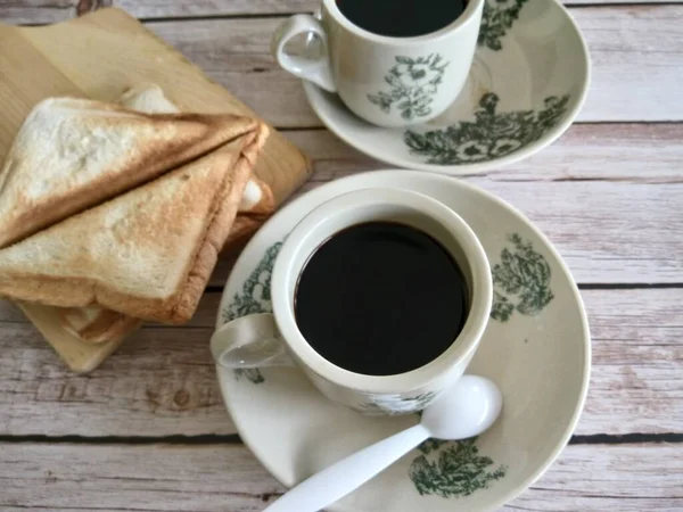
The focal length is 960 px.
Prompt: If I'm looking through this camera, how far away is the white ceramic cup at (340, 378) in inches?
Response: ~13.1 inches

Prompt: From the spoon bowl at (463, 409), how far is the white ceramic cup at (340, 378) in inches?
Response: ~2.3 inches

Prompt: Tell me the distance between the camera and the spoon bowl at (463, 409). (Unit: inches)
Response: ~14.3 inches

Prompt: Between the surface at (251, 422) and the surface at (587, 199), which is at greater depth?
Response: the surface at (587, 199)

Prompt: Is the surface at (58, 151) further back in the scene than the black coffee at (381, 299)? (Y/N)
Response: Y

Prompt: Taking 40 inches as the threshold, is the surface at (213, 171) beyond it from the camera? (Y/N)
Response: N

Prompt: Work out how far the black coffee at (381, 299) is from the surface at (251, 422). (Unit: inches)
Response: ~2.7 inches

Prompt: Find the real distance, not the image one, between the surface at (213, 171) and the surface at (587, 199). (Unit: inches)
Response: ~6.7 inches

